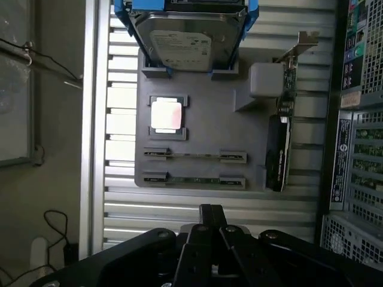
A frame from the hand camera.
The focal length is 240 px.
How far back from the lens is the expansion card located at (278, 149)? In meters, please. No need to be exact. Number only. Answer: 0.27
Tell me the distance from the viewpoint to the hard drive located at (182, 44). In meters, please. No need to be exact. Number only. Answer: 0.25
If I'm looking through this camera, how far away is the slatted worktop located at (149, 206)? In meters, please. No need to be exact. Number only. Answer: 0.36
